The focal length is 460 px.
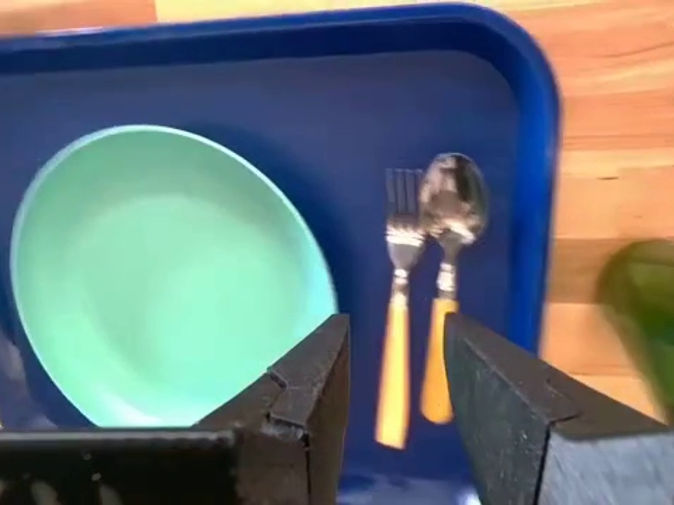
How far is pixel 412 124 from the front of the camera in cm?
29.4

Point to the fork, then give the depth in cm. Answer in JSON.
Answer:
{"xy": [395, 326], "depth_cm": 32.1}

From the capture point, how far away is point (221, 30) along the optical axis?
291 millimetres

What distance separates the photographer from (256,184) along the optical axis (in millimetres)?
295

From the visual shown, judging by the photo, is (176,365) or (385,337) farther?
(176,365)

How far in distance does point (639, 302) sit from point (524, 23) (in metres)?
0.18

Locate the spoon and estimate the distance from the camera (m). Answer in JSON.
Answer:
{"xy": [445, 267], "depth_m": 0.306}

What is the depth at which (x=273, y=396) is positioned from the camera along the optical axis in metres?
0.07

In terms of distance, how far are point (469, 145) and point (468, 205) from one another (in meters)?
0.04

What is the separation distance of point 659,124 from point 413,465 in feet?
0.96

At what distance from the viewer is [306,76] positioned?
302mm

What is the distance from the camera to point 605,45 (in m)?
0.26

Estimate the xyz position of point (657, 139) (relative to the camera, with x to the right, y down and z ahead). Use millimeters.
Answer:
(193, -68, 263)

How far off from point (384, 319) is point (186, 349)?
0.543ft

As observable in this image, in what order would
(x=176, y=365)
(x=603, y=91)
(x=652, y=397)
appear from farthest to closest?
(x=176, y=365)
(x=652, y=397)
(x=603, y=91)

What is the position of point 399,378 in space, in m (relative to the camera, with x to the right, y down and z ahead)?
(0.046, 0.091, 0.328)

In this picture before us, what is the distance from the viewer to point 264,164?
32.4 cm

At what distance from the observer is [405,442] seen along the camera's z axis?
352 millimetres

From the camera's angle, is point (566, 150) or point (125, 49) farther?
point (125, 49)
